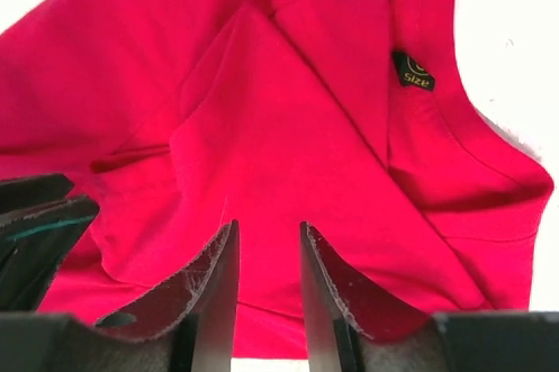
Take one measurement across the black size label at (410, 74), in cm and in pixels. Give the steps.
Actual size ≈ 2.0 cm
Opposite edges: (393, 58), (429, 91)
Size in pixels = √((429 - 393)² + (91 - 58)²) = 49 px
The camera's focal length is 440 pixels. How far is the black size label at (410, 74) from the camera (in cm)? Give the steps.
Depth = focal length · actual size / size in pixels = 440 · 2.0 / 49 = 18.0 cm
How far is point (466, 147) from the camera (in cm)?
19.0
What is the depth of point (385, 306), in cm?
8.1
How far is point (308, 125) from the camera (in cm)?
20.3
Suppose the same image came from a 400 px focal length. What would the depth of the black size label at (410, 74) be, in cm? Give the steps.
Depth = focal length · actual size / size in pixels = 400 · 2.0 / 49 = 16.3 cm
